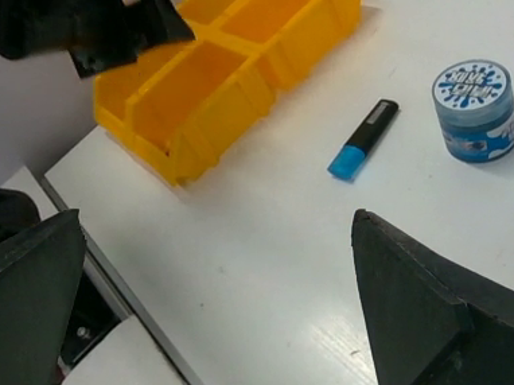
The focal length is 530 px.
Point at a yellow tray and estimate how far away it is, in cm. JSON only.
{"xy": [178, 105], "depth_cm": 70.5}
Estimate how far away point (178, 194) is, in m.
0.640
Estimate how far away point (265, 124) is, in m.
0.650
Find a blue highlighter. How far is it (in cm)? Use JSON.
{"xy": [363, 139], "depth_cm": 54.3}
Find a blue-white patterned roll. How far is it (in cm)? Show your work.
Pixel: (474, 98)
Edge pixels: (467, 60), (484, 161)
Size in pixels = √((484 - 467)² + (161 - 60)²) = 102 px
Physical size ≈ 9.1 cm
Depth = focal length · physical size / size in pixels = 530 · 9.1 / 102 = 47.3 cm
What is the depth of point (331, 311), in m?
0.453
